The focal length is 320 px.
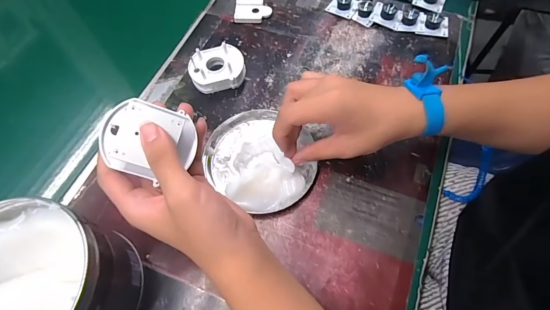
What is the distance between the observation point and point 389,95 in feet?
1.020

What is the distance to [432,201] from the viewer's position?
347 mm

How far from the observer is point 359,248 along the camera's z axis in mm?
329

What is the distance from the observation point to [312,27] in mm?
477

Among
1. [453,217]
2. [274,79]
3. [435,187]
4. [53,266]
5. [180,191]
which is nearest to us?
[180,191]

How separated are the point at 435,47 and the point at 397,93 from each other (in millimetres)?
190

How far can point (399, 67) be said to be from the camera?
43.3 cm

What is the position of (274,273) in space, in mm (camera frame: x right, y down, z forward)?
(0, 89, 241)

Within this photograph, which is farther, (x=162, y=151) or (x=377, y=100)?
(x=377, y=100)

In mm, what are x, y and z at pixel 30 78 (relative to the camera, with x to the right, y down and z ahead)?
(-671, -211, 884)

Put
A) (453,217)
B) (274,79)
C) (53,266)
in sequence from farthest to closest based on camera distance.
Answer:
(453,217), (274,79), (53,266)

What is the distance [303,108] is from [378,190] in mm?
134

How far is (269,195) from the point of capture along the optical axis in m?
0.343

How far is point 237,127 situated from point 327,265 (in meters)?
0.191

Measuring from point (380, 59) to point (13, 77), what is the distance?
941 millimetres

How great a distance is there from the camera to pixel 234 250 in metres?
0.229

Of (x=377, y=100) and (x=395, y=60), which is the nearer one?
(x=377, y=100)

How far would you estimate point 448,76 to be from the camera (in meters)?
0.432

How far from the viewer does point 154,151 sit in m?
0.225

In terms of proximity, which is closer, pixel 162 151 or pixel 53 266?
pixel 162 151

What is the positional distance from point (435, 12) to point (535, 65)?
0.646 meters

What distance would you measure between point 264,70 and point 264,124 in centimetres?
8.8

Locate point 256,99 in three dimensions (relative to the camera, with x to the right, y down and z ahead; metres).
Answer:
(-0.025, -0.072, 0.419)
